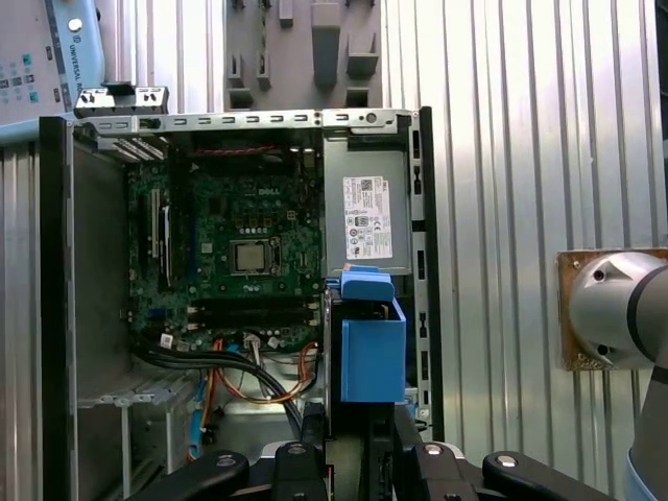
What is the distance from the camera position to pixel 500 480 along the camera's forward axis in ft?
0.333

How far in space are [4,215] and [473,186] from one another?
0.623 m

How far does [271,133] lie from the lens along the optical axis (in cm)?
38.5

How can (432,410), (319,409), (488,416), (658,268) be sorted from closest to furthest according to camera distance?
(319,409) → (432,410) → (658,268) → (488,416)

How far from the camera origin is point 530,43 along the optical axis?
56.0cm

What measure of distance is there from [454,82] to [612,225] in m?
0.288

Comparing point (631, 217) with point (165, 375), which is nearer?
point (165, 375)

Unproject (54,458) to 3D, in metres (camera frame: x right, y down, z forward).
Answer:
(-0.248, 0.181, 0.362)

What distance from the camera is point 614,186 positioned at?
0.555 meters

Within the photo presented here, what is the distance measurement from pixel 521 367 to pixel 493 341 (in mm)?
52

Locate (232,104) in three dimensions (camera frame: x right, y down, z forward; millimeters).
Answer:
(-128, -189, 516)

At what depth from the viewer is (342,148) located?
39.2 centimetres

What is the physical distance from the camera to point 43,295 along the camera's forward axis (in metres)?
0.366

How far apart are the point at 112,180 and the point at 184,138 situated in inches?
6.01

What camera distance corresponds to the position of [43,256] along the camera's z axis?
36.7 cm

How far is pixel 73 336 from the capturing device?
370 mm

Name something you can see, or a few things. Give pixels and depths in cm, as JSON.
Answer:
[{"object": "disk", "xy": [373, 350], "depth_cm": 12.3}]

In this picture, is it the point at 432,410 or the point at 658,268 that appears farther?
the point at 658,268
